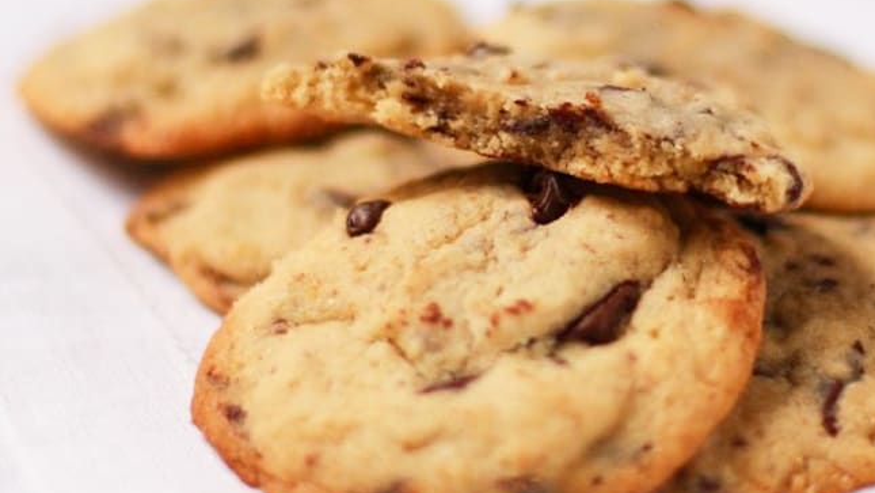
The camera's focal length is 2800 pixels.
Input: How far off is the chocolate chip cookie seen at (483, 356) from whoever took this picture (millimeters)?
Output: 343 mm
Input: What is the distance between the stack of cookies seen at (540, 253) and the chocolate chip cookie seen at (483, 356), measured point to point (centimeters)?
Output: 1.6 cm
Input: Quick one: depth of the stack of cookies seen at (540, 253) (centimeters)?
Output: 35.1 cm
